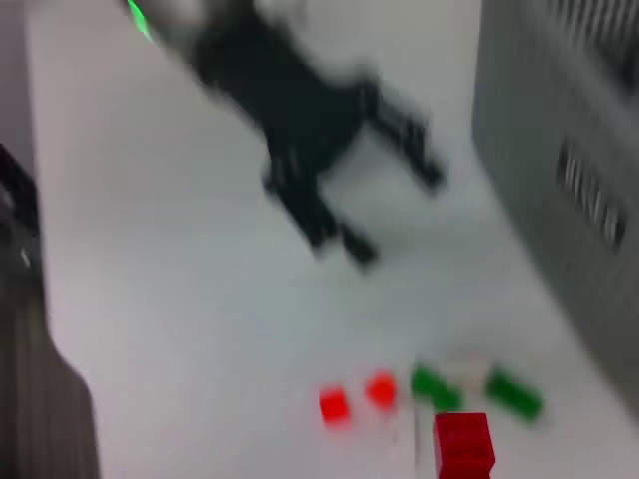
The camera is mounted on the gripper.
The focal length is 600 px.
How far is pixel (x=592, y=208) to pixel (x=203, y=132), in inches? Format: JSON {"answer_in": 11.3}
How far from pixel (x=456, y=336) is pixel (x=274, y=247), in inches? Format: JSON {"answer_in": 5.3}
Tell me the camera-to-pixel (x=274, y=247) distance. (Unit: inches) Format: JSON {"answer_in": 16.2}
